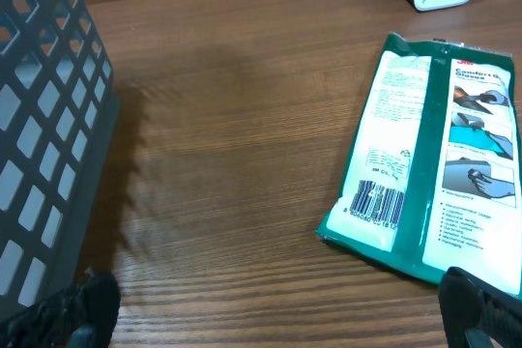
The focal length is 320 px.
Q: In this picture, the teal basket at x=44, y=104 is left of the gripper or right?
A: left
Q: In this picture, the teal-edged packet at x=427, y=213 is left of the gripper or right?
A: right
Q: What's the remaining forward stroke to the teal-edged packet at x=427, y=213?
A: 4.8 in
